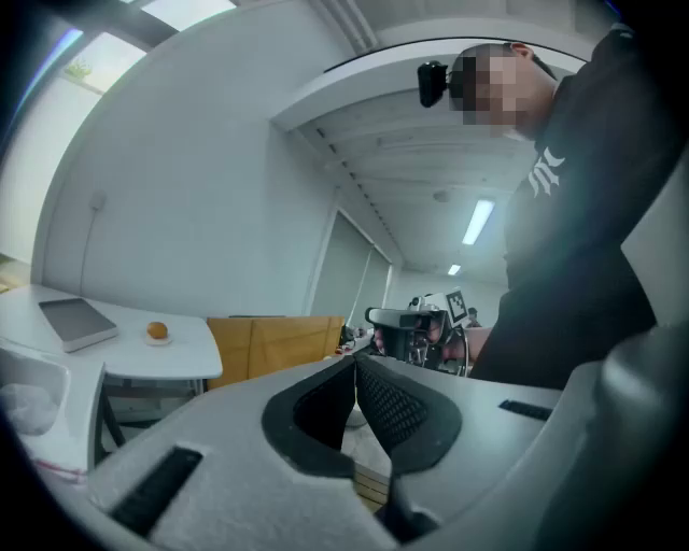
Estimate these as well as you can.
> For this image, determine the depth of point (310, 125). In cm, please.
131.6 cm
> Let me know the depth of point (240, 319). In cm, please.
114.9 cm
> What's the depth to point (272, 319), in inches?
56.0 in
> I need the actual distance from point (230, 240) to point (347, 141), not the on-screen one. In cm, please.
157.4 cm
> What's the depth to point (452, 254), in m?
3.534 m
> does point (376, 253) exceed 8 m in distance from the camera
no
